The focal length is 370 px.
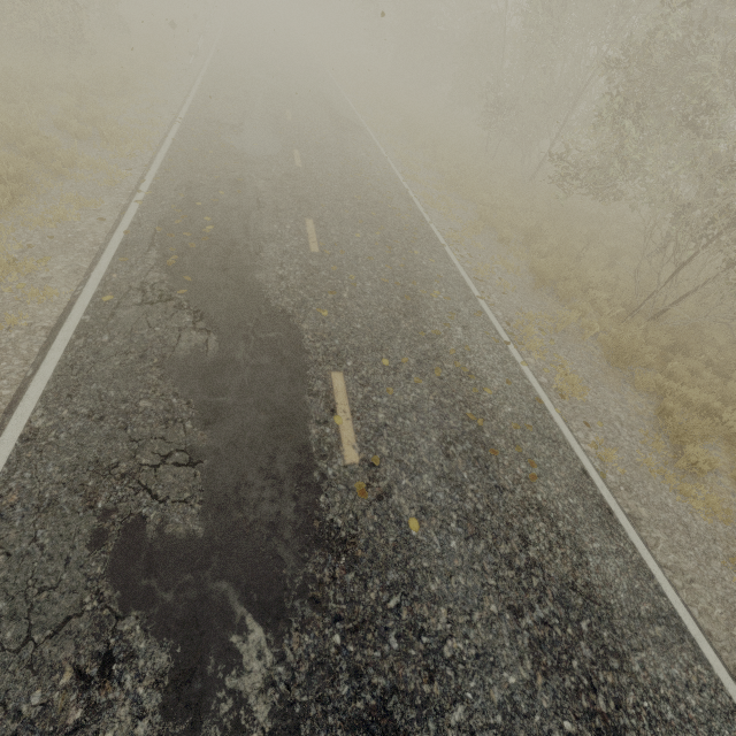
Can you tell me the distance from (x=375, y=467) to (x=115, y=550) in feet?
8.84

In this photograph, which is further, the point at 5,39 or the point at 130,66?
the point at 130,66

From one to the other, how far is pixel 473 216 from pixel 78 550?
12.8 m

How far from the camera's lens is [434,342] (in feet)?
21.6

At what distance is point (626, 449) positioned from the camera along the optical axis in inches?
243

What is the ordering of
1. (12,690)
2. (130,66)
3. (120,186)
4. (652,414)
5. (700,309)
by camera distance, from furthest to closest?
(130,66), (700,309), (120,186), (652,414), (12,690)

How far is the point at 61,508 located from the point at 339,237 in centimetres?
700

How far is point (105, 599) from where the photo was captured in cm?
310

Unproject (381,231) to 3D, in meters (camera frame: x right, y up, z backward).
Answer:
(0.33, 3.44, -9.29)

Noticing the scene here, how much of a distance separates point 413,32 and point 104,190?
97.2ft

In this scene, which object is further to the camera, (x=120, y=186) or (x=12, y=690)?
(x=120, y=186)

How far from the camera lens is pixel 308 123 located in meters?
14.7

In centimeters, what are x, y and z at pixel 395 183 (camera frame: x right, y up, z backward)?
(90, 617, -1230)

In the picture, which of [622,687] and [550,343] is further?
[550,343]

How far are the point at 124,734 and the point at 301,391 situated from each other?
3452mm

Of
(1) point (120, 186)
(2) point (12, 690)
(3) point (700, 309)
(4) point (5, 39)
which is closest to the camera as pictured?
(2) point (12, 690)

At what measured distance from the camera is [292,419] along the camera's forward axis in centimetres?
473

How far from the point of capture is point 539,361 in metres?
7.35

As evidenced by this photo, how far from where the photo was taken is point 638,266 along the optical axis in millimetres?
8875

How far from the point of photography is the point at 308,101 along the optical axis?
17328mm

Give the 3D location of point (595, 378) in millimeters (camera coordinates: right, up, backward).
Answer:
(4552, -219, -7375)

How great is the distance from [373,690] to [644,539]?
164 inches

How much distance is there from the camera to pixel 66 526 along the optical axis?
11.2ft
